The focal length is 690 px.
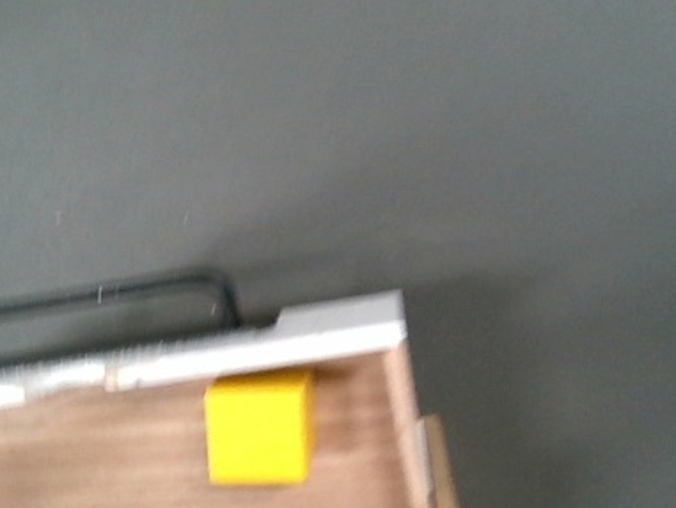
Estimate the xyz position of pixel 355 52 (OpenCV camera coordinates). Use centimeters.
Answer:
(1.2, -13.4, 46.7)

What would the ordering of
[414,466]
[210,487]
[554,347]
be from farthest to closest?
[554,347], [210,487], [414,466]

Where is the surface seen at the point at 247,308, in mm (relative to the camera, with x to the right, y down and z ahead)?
(-65, 39, 495)

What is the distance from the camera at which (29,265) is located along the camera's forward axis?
49.6 centimetres

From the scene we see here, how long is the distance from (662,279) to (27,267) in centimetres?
45.4

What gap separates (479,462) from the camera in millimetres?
505

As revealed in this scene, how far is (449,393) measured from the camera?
0.498 m

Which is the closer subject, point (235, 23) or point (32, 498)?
point (32, 498)

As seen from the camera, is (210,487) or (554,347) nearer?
(210,487)

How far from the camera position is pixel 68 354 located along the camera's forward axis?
0.504 meters

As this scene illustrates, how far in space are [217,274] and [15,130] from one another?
173mm

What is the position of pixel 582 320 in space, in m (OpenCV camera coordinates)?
(0.174, 0.048, 0.487)

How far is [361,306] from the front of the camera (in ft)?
1.238

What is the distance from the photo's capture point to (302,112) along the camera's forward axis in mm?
474

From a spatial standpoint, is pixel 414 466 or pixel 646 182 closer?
pixel 414 466

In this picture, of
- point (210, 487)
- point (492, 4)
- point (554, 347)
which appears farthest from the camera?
point (554, 347)

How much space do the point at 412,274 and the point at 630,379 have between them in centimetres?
17.6

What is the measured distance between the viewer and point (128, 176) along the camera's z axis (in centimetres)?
48.4

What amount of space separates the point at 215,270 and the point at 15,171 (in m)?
0.158

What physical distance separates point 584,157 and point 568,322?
0.379 ft

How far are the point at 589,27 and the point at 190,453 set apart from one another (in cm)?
36.9

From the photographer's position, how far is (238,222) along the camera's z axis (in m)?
0.486

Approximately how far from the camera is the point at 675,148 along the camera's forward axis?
468 mm
